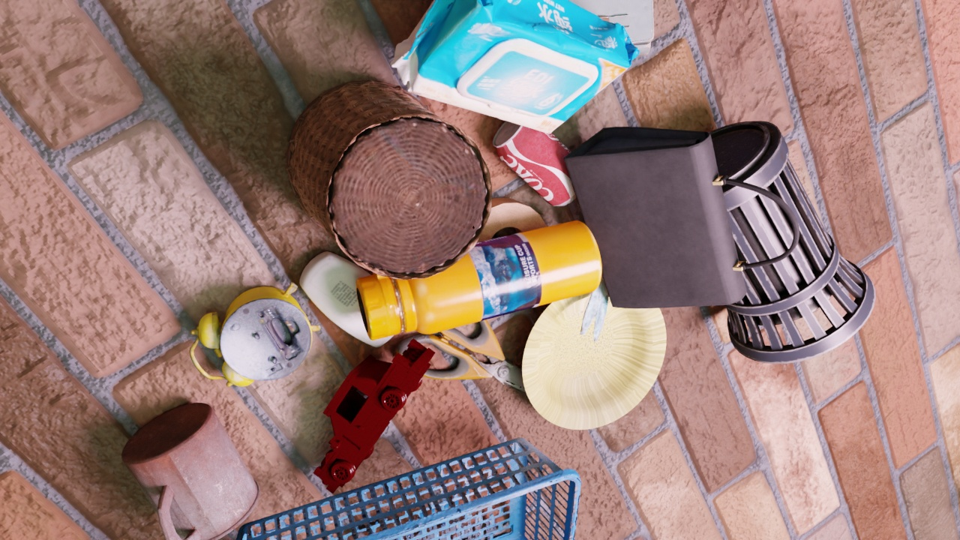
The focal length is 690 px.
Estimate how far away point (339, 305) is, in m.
0.68
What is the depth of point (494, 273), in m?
0.64
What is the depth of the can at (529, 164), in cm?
69.9
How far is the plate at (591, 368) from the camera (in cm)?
80.1
